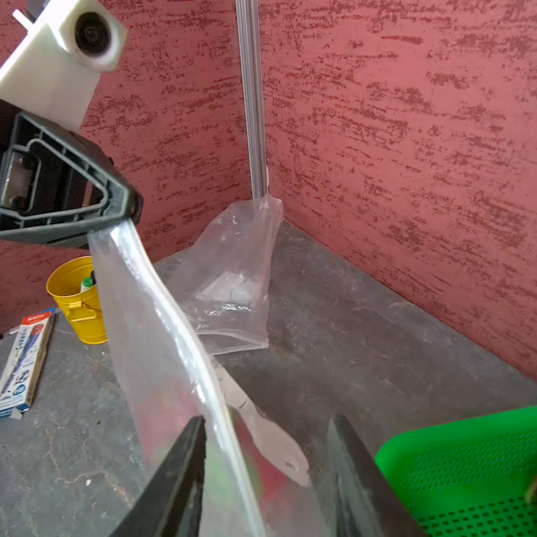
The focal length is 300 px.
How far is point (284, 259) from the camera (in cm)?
68.5
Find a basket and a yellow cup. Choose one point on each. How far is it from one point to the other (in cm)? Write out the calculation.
Basket: pixel (459, 470), depth: about 32.9 cm
Yellow cup: pixel (80, 304), depth: about 47.3 cm
Difference across the image: about 52.6 cm
Depth difference = 47.3 - 32.9 = 14.4 cm
Distance = sqrt(difference across the image^2 + depth difference^2) = sqrt(52.6^2 + 14.4^2) = 54.5 cm
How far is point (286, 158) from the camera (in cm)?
73.4
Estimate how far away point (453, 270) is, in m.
0.487
